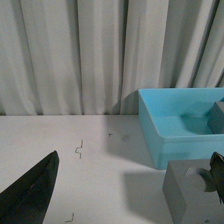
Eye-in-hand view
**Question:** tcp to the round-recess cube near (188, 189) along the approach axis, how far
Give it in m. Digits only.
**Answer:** 0.113

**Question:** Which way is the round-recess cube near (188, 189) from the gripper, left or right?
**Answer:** right

